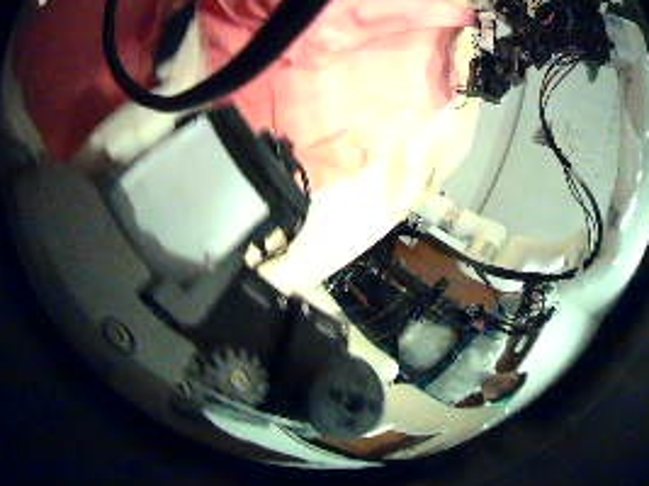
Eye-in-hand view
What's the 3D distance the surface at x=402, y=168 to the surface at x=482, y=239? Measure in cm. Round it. 35 centimeters
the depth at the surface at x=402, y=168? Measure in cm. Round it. 33 centimeters
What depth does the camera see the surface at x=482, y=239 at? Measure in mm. 448 millimeters
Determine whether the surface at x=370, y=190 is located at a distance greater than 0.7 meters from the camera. no
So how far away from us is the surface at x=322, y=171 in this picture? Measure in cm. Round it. 22 centimeters
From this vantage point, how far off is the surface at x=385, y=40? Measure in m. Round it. 0.11 meters
